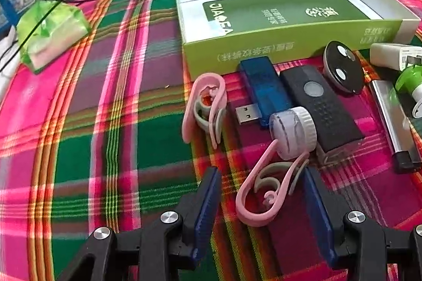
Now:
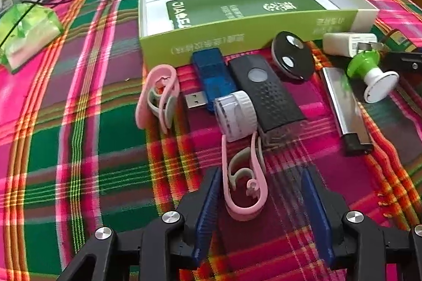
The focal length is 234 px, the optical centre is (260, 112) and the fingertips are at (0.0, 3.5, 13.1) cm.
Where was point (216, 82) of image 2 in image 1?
[268, 94]
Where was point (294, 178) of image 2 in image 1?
[349, 197]
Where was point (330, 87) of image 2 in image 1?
[380, 101]
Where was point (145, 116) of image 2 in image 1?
[191, 129]
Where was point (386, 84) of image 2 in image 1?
out of view
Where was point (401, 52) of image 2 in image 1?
out of view
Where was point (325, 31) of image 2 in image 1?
[371, 41]
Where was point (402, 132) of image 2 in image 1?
out of view
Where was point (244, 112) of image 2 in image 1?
[305, 131]
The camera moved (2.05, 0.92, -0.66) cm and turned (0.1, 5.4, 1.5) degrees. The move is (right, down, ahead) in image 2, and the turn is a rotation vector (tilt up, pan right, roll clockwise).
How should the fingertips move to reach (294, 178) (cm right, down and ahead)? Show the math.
Match in image 1: (349, 197)
Lens distortion: too large to triangulate
Depth ≈ 13.1 cm
Right of the camera = (x − centre x) × depth / focal length = (294 − 260) × 13.1 / 234 = 1.9 cm
Down from the camera = (y − centre y) × depth / focal length = (178 − 112) × 13.1 / 234 = 3.7 cm
From the fingertips = (right, down, depth) − fingertips = (1.9, 3.7, 13.1) − (0.0, 3.5, 13.1) = (1.9, 0.2, 0.0) cm
Between the fingers? maybe
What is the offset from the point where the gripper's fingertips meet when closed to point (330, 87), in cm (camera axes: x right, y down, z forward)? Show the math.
Match in image 1: (380, 101)
Lens distortion: too large to triangulate
Depth ≈ 17.0 cm
Right of the camera ≈ 5.3 cm
Down from the camera ≈ -1.9 cm
From the fingertips = (right, down, depth) − fingertips = (5.3, -1.9, 17.0) − (0.0, 3.5, 13.1) = (5.3, -5.4, 3.9) cm
Between the fingers? no
